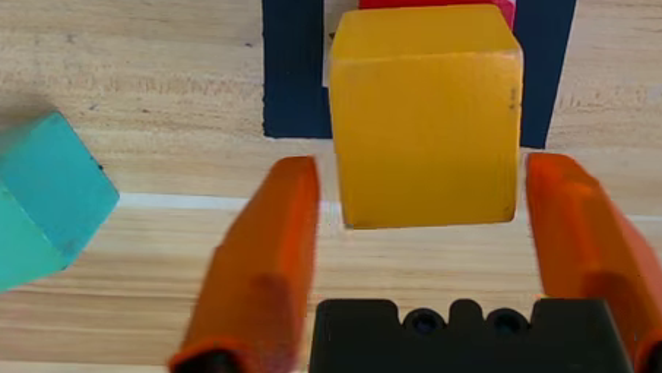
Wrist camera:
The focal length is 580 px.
Query: How wide do my fingers need to spread to hold the yellow cube @ (424, 79) (mm)? Tell me briefly.
Result: About 37 millimetres across.
Query: Depth to the yellow cube @ (424, 79), please. In mm, please. Tell me briefly.
Result: 110 millimetres from the camera.
